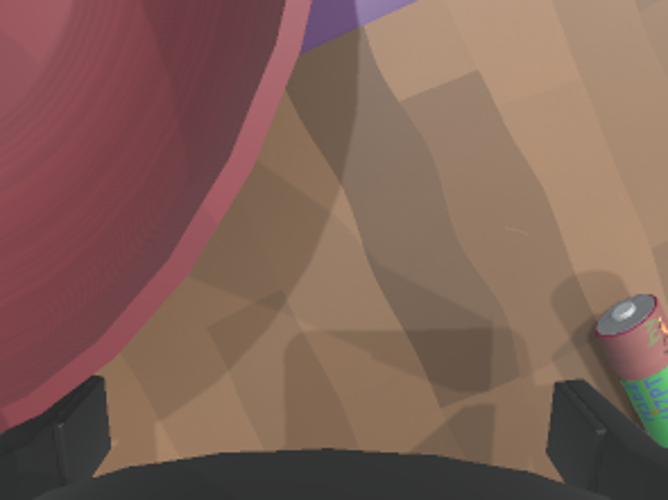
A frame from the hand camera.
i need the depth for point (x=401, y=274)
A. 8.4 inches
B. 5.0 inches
B.
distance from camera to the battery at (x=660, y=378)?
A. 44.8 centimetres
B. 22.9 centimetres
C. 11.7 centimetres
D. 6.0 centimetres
C.
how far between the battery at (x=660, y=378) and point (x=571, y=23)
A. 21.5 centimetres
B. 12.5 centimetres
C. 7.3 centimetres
C.
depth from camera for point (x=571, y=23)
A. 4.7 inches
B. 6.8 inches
A.
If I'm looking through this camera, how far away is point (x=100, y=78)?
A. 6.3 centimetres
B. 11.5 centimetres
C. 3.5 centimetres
B.
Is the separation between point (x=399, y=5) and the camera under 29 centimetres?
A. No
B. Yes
B.
